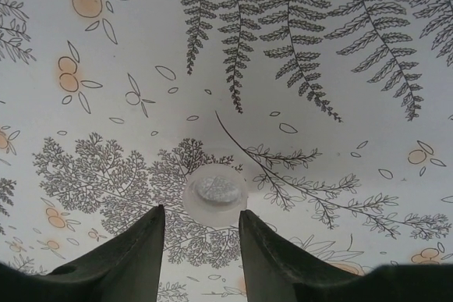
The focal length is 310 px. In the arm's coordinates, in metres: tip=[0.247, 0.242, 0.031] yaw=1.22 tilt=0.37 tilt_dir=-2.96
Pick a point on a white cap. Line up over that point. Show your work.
White cap: pixel (216, 193)
Spot straight below the gripper: (208, 192)
Offset right in the image ~ 0.004 m
Offset up in the image ~ -0.001 m
Image right, in the arm's axes = (cos(yaw), sin(yaw)) = (cos(1.22), sin(1.22)) = (0.344, 0.939)
Image up, in the arm's axes = (-sin(yaw), cos(yaw)) = (-0.939, 0.344)
Move = offset right * image right + offset up * image up = 0.004 * (0.344, 0.939) + (-0.001) * (-0.939, 0.344) = (0.002, 0.003) m
Goal = tip + move = (0.247, 0.242) + (0.002, 0.003) = (0.249, 0.245) m
Distance to move = sqrt(0.002**2 + 0.003**2) = 0.004 m
Lined up already (within 0.02 m)? 0.004 < 0.02, so yes
